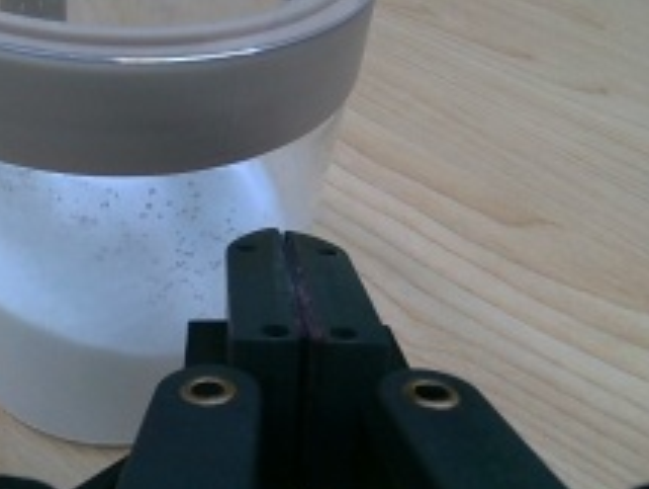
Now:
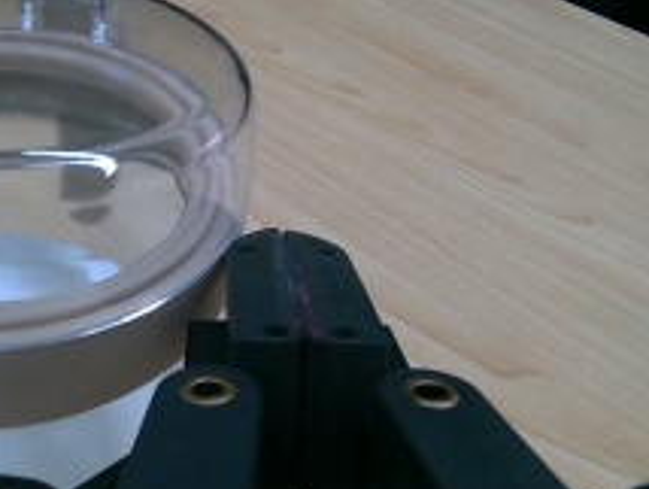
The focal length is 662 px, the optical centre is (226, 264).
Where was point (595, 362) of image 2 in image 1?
[608, 214]
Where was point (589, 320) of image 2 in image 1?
[603, 177]
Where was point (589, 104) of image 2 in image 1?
out of view
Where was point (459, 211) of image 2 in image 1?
[467, 83]
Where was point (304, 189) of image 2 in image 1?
hidden
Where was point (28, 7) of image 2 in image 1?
out of view
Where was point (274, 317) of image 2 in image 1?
on the gripper
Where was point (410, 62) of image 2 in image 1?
out of view
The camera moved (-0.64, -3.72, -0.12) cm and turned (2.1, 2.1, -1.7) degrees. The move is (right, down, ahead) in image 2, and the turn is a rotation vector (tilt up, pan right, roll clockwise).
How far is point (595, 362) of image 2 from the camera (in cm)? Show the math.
Same point in image 1: (608, 214)
Lens distortion: small
Without the rotation = (608, 214) rotated by (-2.1, -2.1, 1.7) degrees = (577, 250)
Disparity in y = 250 − 362 = -112 px
Pixels from centre = 250 − 264 = -14 px
Depth = (focal length × move down − pixels from centre × move ahead) ÷ disparity = (662 × (-3.72) − (-14) × (-0.12)) ÷ (-112) = (-2462.64 − 1.68) ÷ (-112) = -2464.32 ÷ (-112) = 22.0 cm
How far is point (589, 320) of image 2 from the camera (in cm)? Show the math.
Same point in image 1: (603, 177)
Lens distortion: small
Without the rotation = (603, 177) rotated by (-2.1, -2.1, 1.7) degrees = (572, 214)
Disparity in y = 214 − 320 = -106 px
Pixels from centre = 214 − 264 = -50 px
Depth = (focal length × move down − pixels from centre × move ahead) ÷ disparity = (662 × (-3.72) − (-50) × (-0.12)) ÷ (-106) = (-2462.64 − 6) ÷ (-106) = -2468.64 ÷ (-106) = 23.3 cm
